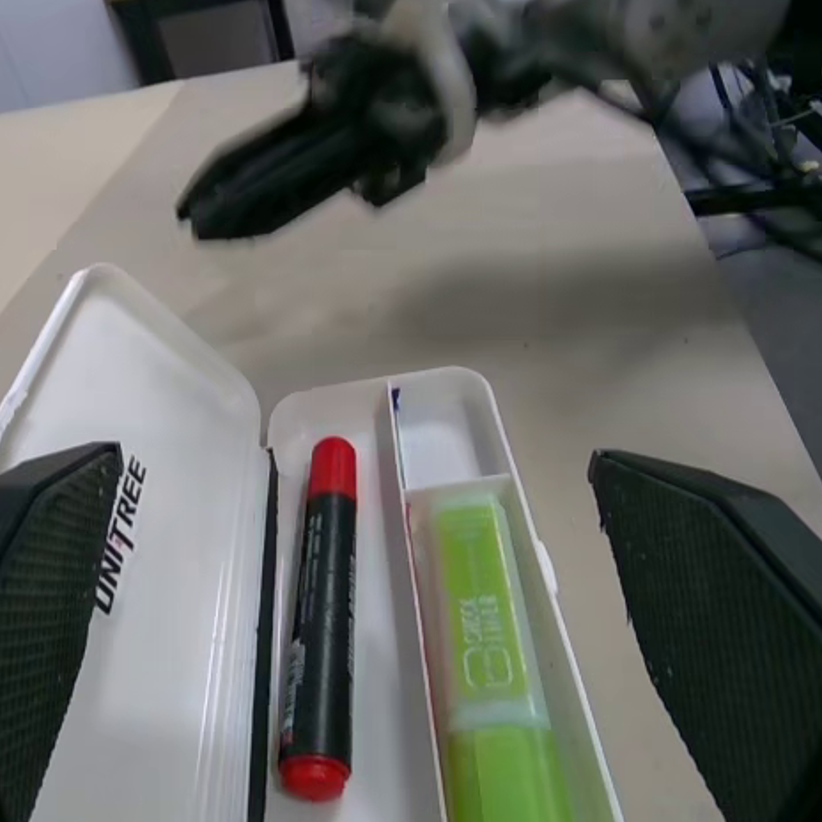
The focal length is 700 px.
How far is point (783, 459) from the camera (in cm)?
23.6
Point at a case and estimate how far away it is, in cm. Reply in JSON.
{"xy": [163, 757], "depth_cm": 17.7}
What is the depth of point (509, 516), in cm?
23.2
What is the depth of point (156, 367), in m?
0.248
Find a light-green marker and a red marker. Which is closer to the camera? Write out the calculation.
Light-green marker: at (507, 796), depth ≈ 16.4 cm
Red marker: at (321, 654), depth ≈ 19.6 cm
Compare the depths: 16.4 < 19.6
Closer to the camera: light-green marker
